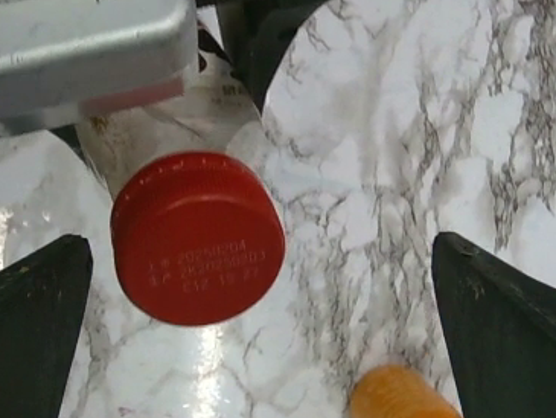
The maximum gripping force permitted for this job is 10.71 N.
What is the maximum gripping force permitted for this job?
The maximum gripping force permitted for this job is 10.71 N.
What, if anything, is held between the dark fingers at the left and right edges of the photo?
The fingers are open and do not appear to be holding anything.
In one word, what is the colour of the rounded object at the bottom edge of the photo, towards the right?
Orange
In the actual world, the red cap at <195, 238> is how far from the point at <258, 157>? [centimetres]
Roughly 29.1 centimeters
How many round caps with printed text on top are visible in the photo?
One cap
